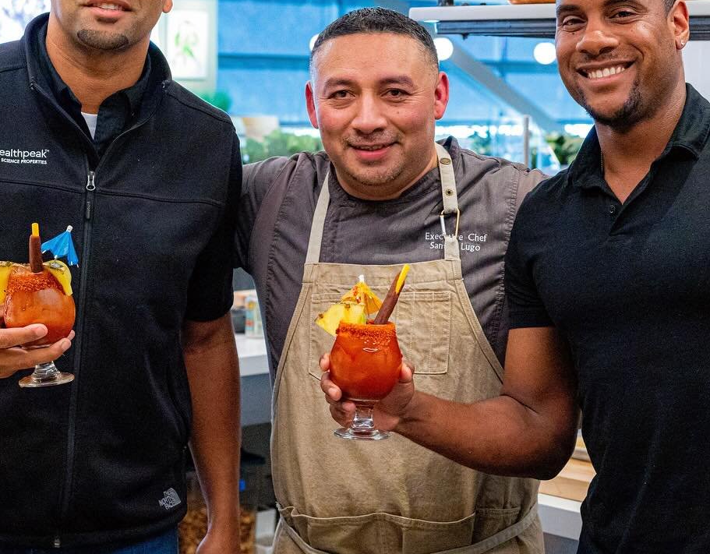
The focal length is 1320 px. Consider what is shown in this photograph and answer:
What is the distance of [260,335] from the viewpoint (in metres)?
4.52

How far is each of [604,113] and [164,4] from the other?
0.79m

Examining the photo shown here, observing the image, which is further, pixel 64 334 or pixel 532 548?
pixel 532 548

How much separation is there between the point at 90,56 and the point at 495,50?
1891cm

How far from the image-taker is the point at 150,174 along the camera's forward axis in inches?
87.1

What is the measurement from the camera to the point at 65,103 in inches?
85.4

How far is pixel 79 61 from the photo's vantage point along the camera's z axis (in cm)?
219

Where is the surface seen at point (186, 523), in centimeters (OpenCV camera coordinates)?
(-52, 76, 411)

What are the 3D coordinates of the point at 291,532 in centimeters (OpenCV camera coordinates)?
(-11, 46, 238)

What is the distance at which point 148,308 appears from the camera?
2175 mm

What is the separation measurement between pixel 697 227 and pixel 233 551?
1063mm

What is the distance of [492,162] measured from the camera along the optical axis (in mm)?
2430

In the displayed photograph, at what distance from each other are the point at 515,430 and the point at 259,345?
2269mm

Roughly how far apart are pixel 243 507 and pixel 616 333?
103 inches

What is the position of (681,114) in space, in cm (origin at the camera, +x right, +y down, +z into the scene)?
(50, -25, 200)

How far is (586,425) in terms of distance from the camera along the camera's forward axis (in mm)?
2015

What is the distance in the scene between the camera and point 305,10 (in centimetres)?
1906

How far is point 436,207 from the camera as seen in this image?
234cm

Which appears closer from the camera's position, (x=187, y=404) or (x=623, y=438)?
(x=623, y=438)

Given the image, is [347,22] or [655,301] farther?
[347,22]

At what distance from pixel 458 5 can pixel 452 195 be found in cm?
107
